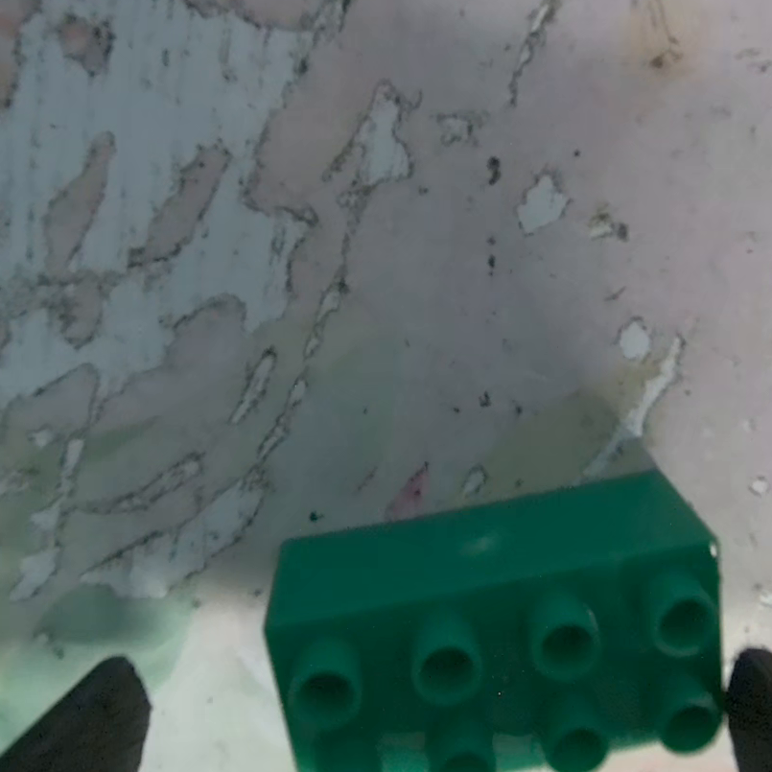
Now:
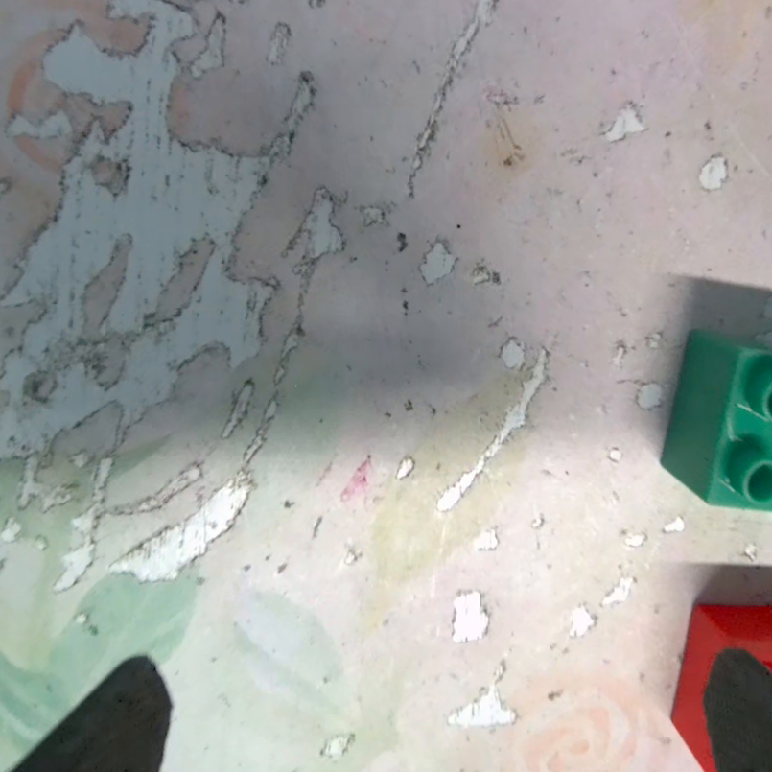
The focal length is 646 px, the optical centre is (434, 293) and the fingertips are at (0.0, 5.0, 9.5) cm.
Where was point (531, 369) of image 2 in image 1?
[658, 363]
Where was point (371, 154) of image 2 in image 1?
[460, 38]
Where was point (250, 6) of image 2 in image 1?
out of view
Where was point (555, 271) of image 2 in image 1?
[708, 229]
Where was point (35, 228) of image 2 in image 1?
out of view
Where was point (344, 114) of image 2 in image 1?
out of view
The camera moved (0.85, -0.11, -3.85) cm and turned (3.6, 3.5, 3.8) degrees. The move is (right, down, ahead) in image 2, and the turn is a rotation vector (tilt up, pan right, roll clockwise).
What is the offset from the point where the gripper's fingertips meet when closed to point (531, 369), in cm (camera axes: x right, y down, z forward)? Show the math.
Same point in image 1: (658, 363)
Lens distortion: small
With the camera's turn undone = (658, 363) rotated by (-3.6, -3.5, -3.8) degrees = (622, 389)
Parallax in x = 622 - 531 = 91 px
Pixels from centre = 622 - 434 = 188 px
Depth = (focal length · move right - pixels from centre · move ahead) / parallax = (646 · 0.85 - 188 · (-3.85)) / 91 = (549.1 - (-723.8)) / 91 = 1272.9 / 91 = 14.0 cm
Right of the camera = (x - centre x) · depth / focal length = (531 - 434) · 14.0 / 646 = 2.1 cm
Down from the camera = (y - centre y) · depth / focal length = (369 - 293) · 14.0 / 646 = 1.6 cm
From the fingertips = (right, down, depth) - fingertips = (2.1, 1.6, 14.0) - (0.0, 5.0, 9.5) = (2.1, -3.4, 4.5) cm
Between the fingers? no
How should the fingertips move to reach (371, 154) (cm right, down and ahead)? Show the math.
Same point in image 1: (460, 38)
Lens distortion: small
With the camera's turn undone = (460, 38) rotated by (-3.6, -3.5, -3.8) degrees = (405, 84)
Parallax in y = 84 - 154 = -70 px
Pixels from centre = 84 - 293 = -209 px
Depth = (focal length · move down - pixels from centre · move ahead) / parallax = (646 · (-0.11) - (-209) · (-3.85)) / (-70) = (-71.06 - 804.65) / (-70) = -875.71 / (-70) = 12.5 cm
Right of the camera ≈ -1.2 cm
Down from the camera ≈ -2.5 cm
From the fingertips = (right, down, depth) - fingertips = (-1.2, -2.5, 12.5) - (0.0, 5.0, 9.5) = (-1.2, -7.5, 3.0) cm
Between the fingers? no
